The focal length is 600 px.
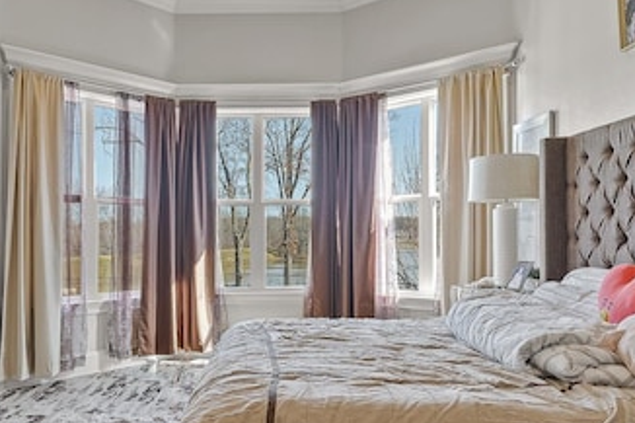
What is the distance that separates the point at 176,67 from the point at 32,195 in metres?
1.68

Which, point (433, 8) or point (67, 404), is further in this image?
point (433, 8)

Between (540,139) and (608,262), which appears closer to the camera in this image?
(608,262)

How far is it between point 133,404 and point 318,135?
8.42ft

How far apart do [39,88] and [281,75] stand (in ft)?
6.19

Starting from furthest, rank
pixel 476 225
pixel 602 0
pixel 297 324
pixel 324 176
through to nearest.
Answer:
pixel 324 176, pixel 476 225, pixel 602 0, pixel 297 324

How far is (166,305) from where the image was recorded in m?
4.62

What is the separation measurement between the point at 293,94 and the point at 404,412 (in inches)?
156

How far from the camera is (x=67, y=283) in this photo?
13.6 feet

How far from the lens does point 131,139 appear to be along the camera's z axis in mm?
4622

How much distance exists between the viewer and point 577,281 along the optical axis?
2.80 metres

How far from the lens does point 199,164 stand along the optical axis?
192 inches

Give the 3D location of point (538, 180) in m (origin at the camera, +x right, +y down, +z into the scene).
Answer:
(1.19, -0.16, 3.47)

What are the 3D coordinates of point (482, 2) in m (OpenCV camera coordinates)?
(1.09, -1.39, 4.39)

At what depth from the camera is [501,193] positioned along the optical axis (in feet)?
11.2

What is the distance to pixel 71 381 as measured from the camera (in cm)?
400

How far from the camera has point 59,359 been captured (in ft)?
13.0

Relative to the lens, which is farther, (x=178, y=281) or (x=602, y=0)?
(x=178, y=281)

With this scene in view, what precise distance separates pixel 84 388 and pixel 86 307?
69 cm

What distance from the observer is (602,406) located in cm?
140

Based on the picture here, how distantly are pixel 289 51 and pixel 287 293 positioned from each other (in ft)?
6.50

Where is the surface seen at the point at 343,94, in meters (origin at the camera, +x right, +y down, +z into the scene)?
(0.19, -0.92, 5.01)

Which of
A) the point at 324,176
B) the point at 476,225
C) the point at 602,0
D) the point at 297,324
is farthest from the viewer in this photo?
the point at 324,176
